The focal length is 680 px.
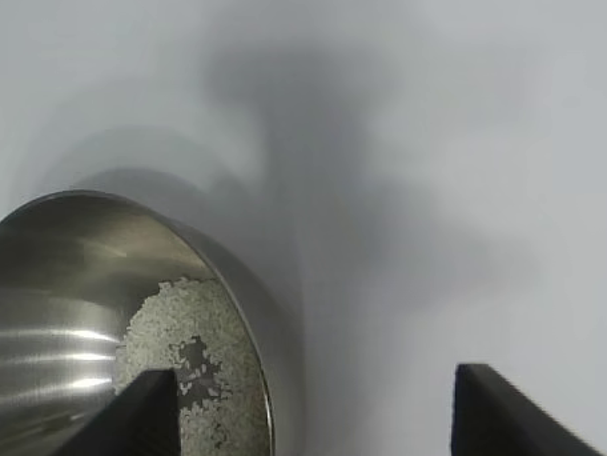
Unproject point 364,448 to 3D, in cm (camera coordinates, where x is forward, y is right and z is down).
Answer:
(33.4, 3.0, 10.8)

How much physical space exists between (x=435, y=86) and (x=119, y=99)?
0.635ft

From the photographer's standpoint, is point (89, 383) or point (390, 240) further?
point (89, 383)

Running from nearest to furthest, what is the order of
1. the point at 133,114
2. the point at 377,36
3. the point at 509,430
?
the point at 509,430 < the point at 377,36 < the point at 133,114

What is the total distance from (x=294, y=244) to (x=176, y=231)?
8.5cm

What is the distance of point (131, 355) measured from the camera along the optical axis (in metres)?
0.388

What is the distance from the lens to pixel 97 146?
1.375 feet

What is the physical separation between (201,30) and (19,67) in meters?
0.140

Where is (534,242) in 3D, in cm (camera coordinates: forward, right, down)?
(30.9, 10.4, 0.6)

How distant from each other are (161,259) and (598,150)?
0.227m

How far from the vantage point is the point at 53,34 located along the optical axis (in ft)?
1.448

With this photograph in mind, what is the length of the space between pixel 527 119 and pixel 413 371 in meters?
0.129

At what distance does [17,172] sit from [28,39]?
3.44 inches

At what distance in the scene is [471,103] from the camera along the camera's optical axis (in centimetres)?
32.6

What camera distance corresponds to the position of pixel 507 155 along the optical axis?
1.042 ft

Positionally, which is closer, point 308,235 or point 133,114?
point 308,235

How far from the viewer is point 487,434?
10.1cm

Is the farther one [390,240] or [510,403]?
[390,240]

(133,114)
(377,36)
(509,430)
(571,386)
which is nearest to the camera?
(509,430)

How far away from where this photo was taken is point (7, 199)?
446 mm

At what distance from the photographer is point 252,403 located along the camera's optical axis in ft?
1.161

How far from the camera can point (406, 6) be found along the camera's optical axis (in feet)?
1.129

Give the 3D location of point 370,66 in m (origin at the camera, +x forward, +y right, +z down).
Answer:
(0.349, 0.034, -0.082)
